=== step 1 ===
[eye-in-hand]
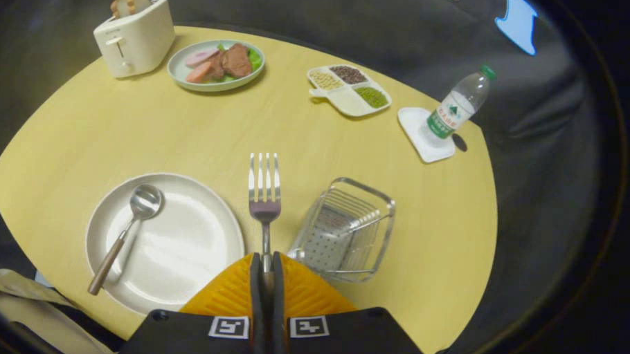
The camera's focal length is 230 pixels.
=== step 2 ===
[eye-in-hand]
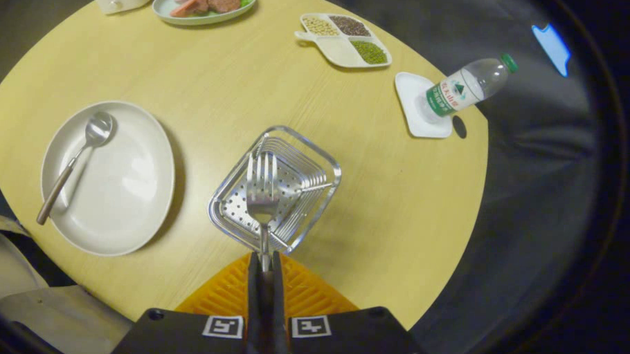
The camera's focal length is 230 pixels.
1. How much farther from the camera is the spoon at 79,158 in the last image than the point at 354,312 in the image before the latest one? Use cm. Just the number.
10.4
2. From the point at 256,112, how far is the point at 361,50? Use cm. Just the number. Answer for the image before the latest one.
40.1
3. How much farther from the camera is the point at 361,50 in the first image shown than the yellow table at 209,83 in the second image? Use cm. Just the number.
27.0
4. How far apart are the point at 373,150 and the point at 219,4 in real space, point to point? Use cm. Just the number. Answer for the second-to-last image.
67.3
